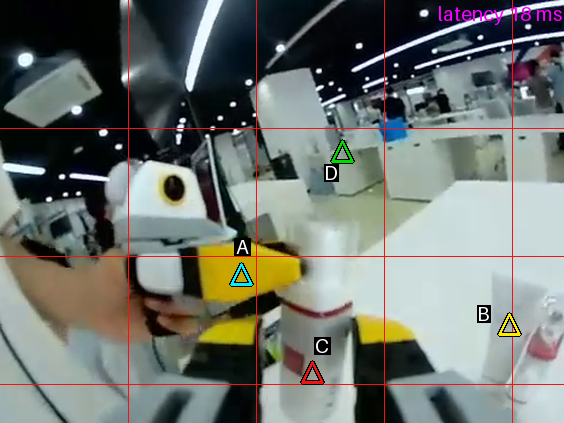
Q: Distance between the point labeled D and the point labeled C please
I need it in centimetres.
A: 366.7 centimetres
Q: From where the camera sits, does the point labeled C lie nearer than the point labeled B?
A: Yes
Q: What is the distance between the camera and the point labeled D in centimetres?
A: 353.1 centimetres
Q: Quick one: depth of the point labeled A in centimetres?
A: 10.7 centimetres
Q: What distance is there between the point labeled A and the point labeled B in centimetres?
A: 24.3 centimetres
